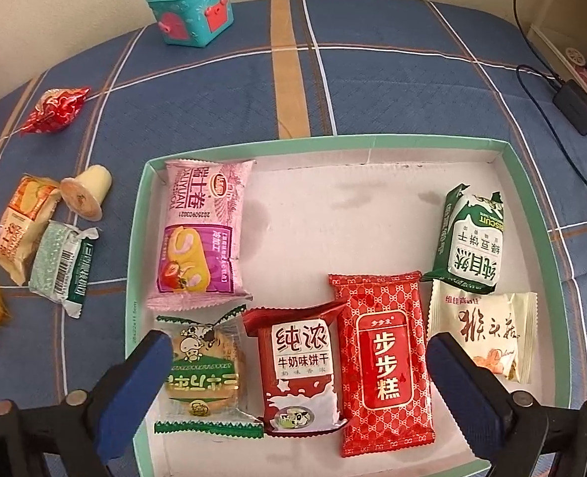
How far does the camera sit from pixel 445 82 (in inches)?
10.06

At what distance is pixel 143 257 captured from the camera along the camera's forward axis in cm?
18.6

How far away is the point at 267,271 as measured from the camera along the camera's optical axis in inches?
7.69

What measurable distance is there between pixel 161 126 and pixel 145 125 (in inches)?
0.75

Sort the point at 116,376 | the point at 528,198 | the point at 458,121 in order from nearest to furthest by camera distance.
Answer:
1. the point at 116,376
2. the point at 528,198
3. the point at 458,121

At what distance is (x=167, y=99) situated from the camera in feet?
0.849

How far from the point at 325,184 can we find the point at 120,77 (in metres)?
0.283

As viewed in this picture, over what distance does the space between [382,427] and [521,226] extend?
0.596 feet

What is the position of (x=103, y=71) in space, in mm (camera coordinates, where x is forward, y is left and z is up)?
(294, 245, 215)

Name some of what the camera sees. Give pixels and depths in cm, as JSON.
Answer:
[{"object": "green-rimmed tray", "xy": [534, 211], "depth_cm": 17.8}, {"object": "pink roll pack", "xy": [199, 236], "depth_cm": 16.8}]

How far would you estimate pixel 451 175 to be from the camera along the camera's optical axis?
217mm

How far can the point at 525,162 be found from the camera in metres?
0.222

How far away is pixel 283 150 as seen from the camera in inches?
8.12

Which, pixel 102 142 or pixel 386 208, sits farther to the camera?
pixel 102 142

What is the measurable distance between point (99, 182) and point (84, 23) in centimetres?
38.0

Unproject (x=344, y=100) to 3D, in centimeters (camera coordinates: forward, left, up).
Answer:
(24.5, -4.4, 12.1)

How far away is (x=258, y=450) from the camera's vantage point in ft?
0.508

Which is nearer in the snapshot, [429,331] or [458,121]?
[429,331]
